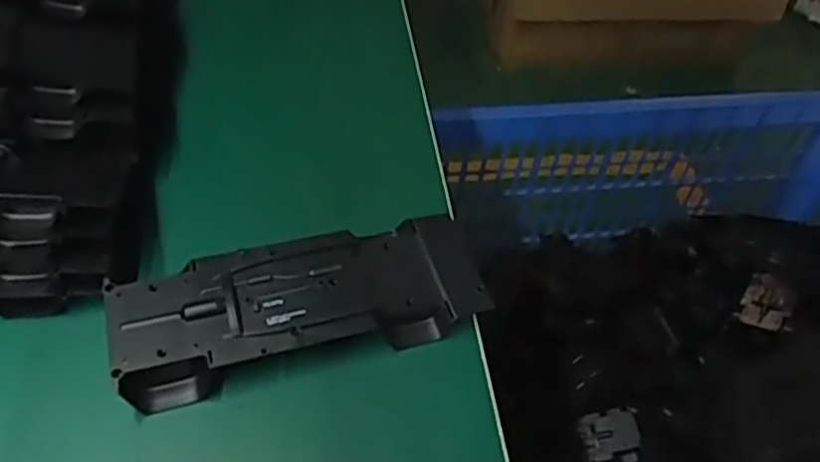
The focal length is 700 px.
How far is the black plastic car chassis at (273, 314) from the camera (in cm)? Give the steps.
Edges: (109, 351), (474, 265)
Physical size ≈ 20.1 cm
Size in pixels = sqrt((474 - 109)^2 + (351 - 265)^2) = 375 px
Depth = focal length * physical size / size in pixels = 700 * 20.1 / 375 = 37.5 cm
